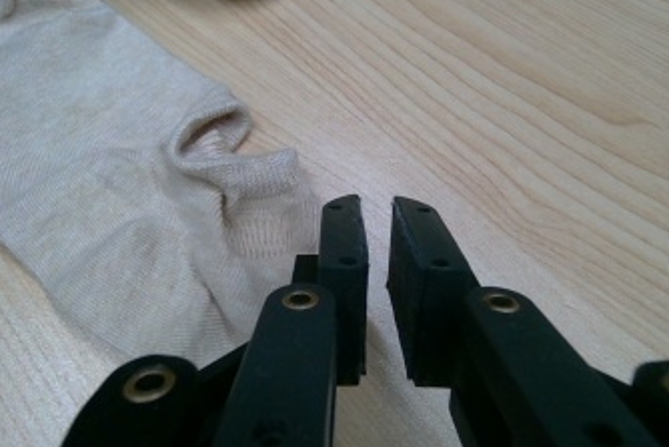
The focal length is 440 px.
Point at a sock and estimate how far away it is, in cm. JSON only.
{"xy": [155, 225], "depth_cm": 13.0}
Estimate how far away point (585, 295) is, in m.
0.128
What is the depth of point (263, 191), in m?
0.139
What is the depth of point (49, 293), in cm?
11.9
